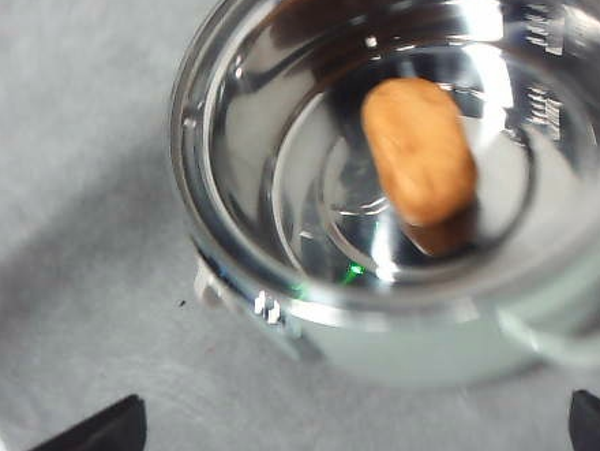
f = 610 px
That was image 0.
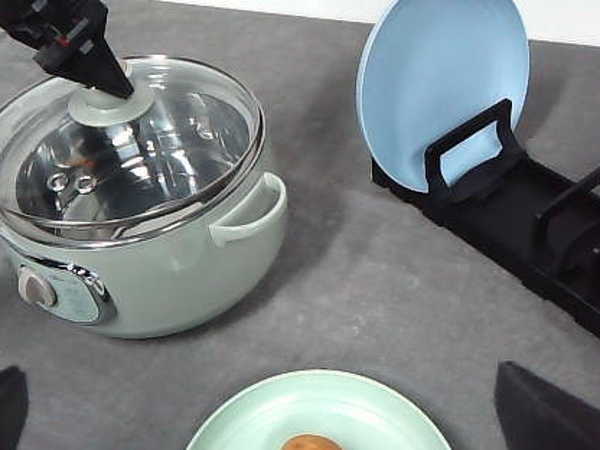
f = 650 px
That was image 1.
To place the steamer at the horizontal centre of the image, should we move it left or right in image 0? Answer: left
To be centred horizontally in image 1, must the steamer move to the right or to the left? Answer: right
